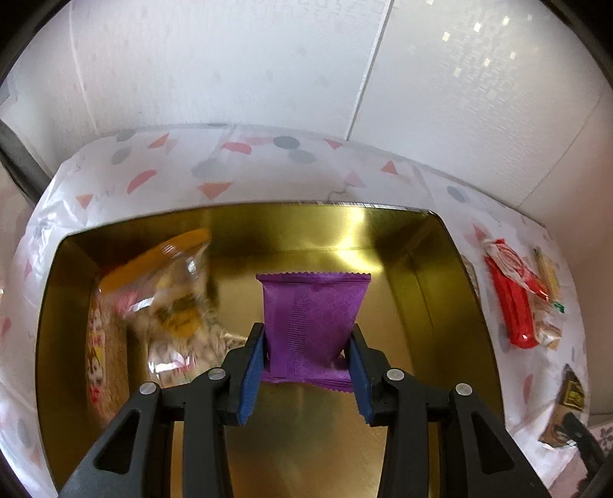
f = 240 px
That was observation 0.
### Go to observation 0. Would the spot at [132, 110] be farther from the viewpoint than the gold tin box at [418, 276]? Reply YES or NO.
YES

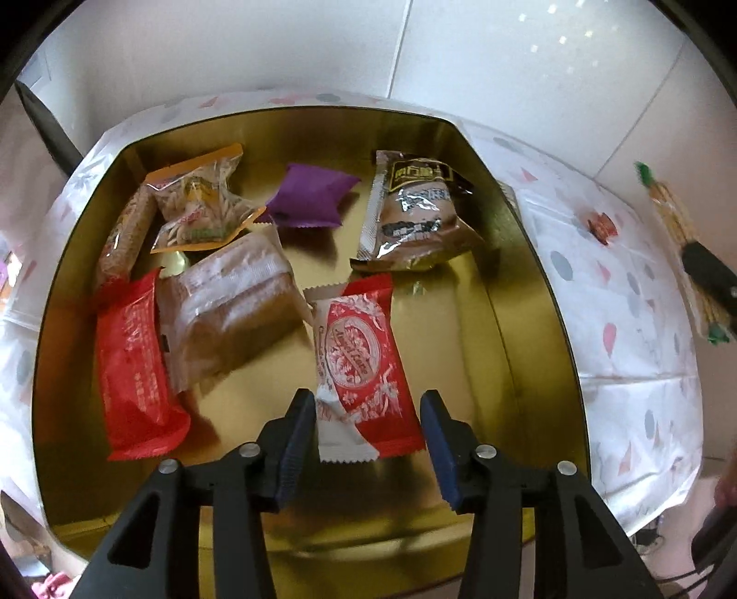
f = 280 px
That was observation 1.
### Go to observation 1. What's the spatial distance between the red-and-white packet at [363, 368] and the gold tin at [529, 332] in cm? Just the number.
9.8

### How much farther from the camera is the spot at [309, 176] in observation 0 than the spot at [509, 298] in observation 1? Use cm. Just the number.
5.2

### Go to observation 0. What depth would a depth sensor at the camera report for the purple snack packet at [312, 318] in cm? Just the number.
10.1

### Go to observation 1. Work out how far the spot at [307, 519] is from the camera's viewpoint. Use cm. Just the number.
11.3

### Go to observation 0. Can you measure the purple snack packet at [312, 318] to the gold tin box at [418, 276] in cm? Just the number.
10.9

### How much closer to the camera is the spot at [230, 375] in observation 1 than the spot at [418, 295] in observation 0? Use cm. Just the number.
3.2

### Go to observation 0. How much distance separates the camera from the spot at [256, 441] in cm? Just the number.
10.7

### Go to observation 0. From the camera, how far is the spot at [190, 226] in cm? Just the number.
12.5

